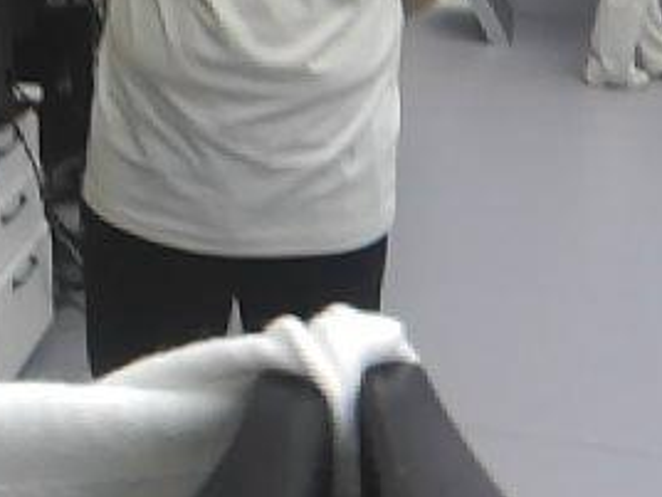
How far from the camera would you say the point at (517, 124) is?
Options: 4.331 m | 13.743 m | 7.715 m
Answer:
4.331 m
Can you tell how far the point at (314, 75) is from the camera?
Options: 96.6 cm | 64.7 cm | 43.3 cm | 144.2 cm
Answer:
144.2 cm
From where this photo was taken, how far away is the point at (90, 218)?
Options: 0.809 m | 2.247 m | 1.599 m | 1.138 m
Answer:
1.599 m
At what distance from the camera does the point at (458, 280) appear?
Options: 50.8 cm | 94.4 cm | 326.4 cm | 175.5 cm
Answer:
326.4 cm
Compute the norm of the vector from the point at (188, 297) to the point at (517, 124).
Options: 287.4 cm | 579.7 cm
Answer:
287.4 cm
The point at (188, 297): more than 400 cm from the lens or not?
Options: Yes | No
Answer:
No
